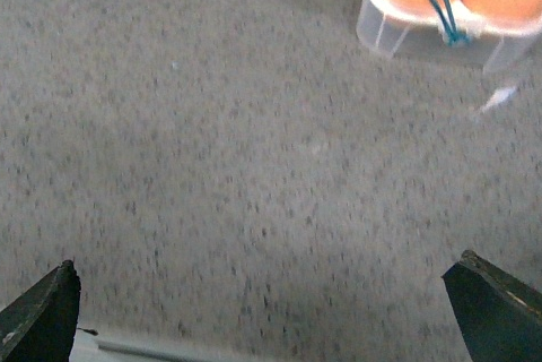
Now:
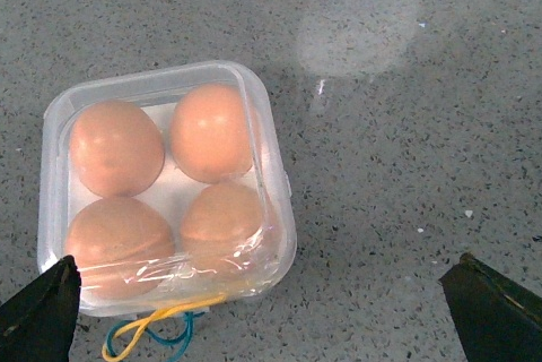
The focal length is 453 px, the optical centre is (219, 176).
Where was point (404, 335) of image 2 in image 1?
out of view
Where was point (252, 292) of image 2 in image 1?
[518, 30]
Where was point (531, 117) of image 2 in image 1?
out of view
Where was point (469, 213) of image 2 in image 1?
out of view
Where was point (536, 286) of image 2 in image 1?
out of view
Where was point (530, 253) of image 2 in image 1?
out of view
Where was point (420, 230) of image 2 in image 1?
out of view
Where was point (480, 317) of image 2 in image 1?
on the gripper
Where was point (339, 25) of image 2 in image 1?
out of view
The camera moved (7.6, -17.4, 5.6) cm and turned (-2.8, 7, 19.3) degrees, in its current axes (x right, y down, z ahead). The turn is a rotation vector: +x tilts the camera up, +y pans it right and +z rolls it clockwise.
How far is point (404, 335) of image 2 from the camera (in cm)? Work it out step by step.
Match in image 1: out of view, so can't triangulate
Depth by eye ≈ 20.4 cm
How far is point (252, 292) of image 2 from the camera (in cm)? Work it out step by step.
Match in image 1: (518, 30)
Lens distortion: small
Without the rotation = (518, 30) rotated by (2.8, -7, -19.3) degrees = (386, -63)
Shift in y = -63 − 292 = -355 px
Pixels from centre = -63 − 176 = -239 px
Depth = (focal length × move down − pixels from centre × move ahead) / shift = (453 × (-17.4) − (-239) × 5.6) / (-355) = (-7882.2 − (-1338.4)) / (-355) = -6543.8 / (-355) = 18.4 cm
